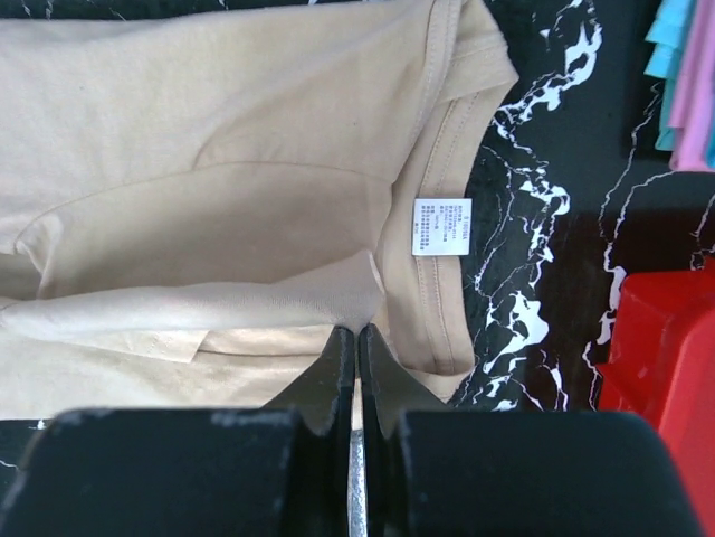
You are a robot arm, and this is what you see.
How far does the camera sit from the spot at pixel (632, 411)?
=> around 9.1 inches
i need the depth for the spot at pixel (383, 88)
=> around 8.1 inches
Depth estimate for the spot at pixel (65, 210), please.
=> around 9.2 inches
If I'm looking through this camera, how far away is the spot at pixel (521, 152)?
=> around 9.1 inches
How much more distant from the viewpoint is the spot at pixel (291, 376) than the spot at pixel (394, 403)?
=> around 7.2 inches
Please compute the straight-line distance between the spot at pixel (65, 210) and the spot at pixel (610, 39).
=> around 11.6 inches
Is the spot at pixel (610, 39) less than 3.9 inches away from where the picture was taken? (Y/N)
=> N
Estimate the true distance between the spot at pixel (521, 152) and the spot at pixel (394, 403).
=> around 7.5 inches
